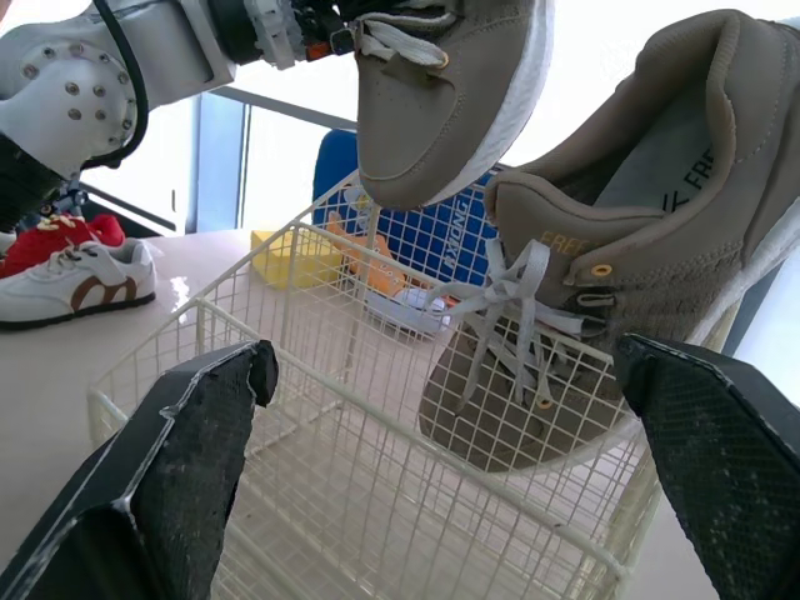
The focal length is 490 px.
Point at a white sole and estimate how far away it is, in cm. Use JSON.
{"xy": [526, 86], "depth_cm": 18.7}
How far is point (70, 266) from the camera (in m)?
0.49
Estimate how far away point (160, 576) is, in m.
0.06
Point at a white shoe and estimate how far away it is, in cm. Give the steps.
Position in the image: (90, 278)
Opposite edges: (67, 249), (81, 315)
Span in pixels = √((81 − 67)² + (315 − 249)²) = 67 px
True span ≈ 6.9 cm
Distance from the camera = focal length × true span / span in pixels = 490 × 6.9 / 67 = 50.5 cm
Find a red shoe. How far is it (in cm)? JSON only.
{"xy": [59, 231], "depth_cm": 53.2}
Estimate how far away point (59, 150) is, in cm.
23.0
